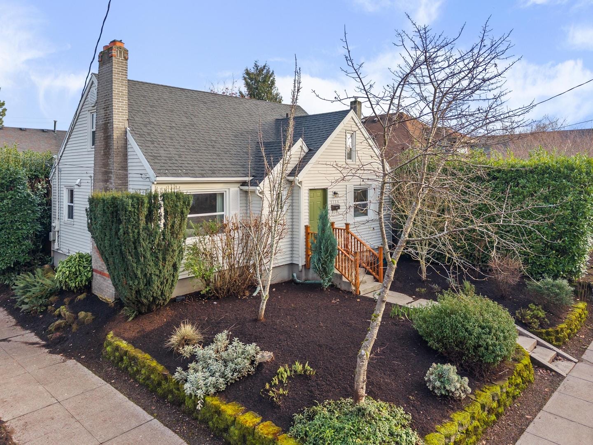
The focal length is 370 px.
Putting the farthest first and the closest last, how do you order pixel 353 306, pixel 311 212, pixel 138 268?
pixel 311 212
pixel 353 306
pixel 138 268

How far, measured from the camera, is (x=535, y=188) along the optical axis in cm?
1010

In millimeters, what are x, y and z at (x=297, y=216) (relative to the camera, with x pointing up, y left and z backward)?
(159, -29, -10688)

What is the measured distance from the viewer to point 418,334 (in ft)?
22.6

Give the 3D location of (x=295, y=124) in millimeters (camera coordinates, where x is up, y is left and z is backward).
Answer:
(3423, 22, -13047)

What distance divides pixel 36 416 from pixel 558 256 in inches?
462

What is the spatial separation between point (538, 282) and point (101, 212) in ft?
33.9

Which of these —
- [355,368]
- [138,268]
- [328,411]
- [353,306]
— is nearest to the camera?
[328,411]

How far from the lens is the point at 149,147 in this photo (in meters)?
9.34

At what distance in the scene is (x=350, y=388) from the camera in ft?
16.9

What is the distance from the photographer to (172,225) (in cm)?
768

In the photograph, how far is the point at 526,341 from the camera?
7.33 m

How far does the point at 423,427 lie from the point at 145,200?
5.98m

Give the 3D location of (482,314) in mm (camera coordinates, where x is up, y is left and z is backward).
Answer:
(-1508, -3039, -6133)

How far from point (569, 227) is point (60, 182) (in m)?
15.0

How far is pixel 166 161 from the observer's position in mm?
9180

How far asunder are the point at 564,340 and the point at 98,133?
1208cm

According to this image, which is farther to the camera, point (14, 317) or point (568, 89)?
point (14, 317)

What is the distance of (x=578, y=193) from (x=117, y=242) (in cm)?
1096

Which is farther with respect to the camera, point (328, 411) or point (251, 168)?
point (251, 168)

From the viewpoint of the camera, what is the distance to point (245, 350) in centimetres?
587

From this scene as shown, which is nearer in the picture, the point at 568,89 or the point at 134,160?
the point at 568,89

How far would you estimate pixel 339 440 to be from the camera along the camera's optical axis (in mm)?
4098
